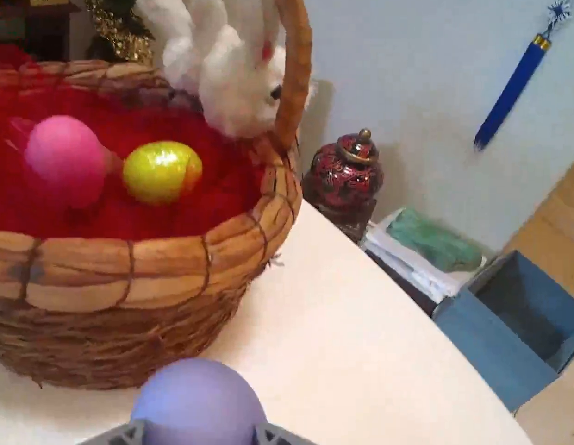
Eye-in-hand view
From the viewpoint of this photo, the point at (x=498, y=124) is 133 cm away.
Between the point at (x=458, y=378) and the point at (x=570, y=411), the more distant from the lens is the point at (x=570, y=411).
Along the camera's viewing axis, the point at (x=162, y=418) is 10 cm out.
